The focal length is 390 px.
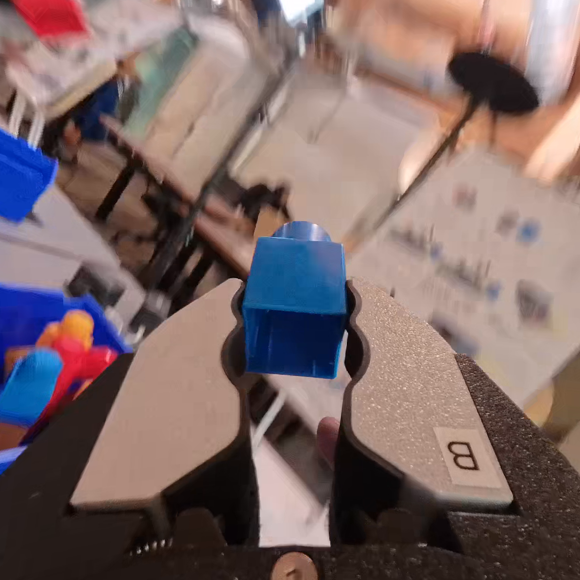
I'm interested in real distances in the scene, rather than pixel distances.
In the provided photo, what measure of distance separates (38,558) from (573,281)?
54.6 centimetres

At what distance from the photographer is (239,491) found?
0.246ft

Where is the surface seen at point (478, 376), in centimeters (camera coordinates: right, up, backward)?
(4.3, -2.0, -8.6)

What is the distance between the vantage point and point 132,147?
2.70 metres

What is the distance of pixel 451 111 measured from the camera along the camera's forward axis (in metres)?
4.79

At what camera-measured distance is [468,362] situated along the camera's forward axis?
0.09 meters

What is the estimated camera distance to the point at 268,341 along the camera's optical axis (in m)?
0.12

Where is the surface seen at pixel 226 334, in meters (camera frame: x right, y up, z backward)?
(-0.016, -0.012, -0.099)

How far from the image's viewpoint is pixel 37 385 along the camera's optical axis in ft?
0.98

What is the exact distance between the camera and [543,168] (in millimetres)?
2471

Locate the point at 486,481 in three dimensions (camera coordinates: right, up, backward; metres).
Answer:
(0.033, -0.033, -0.064)

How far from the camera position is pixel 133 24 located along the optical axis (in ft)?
3.63

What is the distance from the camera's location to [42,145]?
408.3cm
